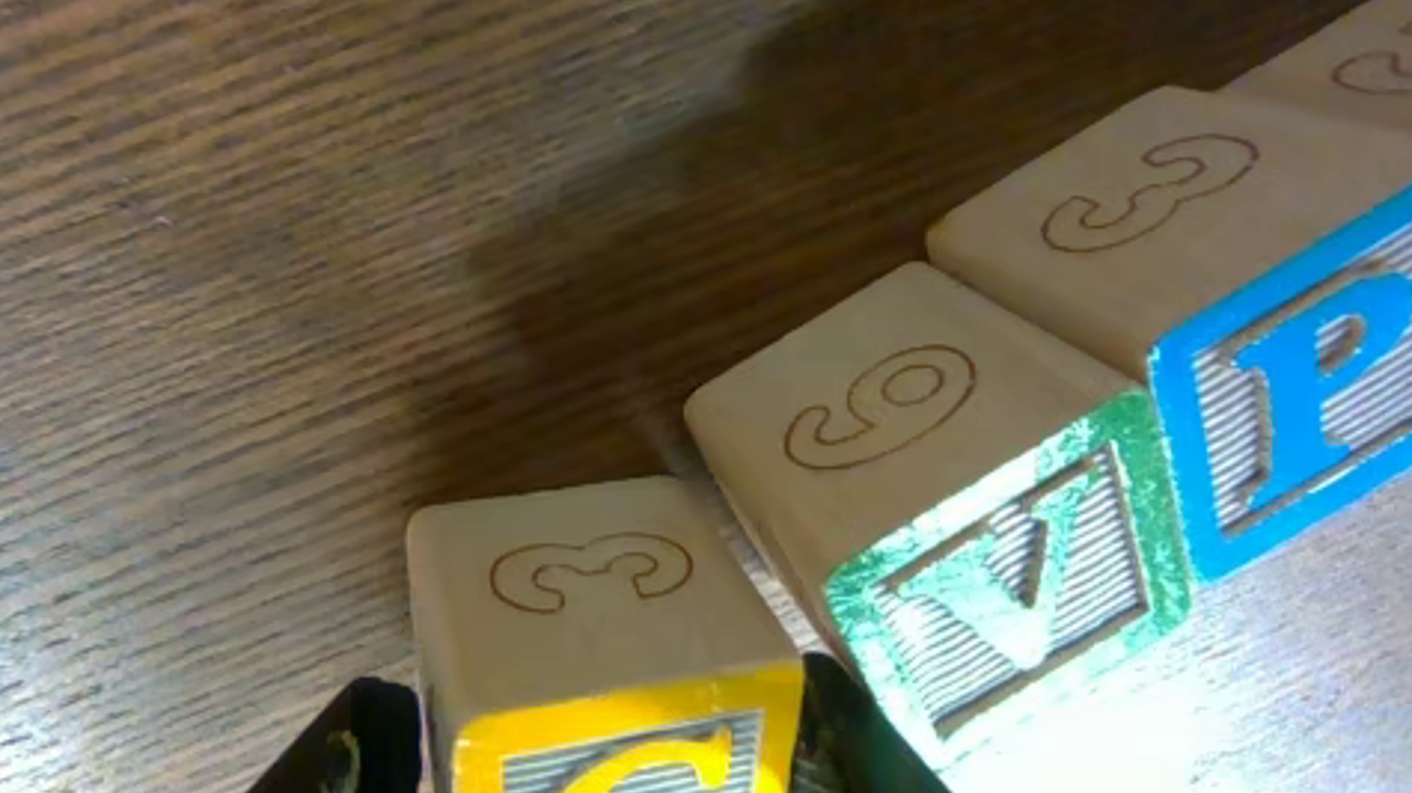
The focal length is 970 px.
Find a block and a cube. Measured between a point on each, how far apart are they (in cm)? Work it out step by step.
Block: pixel (1241, 239), depth ~ 7.6 cm
Cube: pixel (931, 446), depth ~ 7.9 cm
Difference across the image ~ 2.9 cm
Depth difference = 7.9 - 7.6 = 0.3 cm
Distance = sqrt(difference across the image**2 + depth difference**2) = sqrt(2.9**2 + 0.3**2) = 2.9 cm
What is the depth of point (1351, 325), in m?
0.076
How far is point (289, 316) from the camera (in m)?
0.087
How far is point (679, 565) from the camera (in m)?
0.088
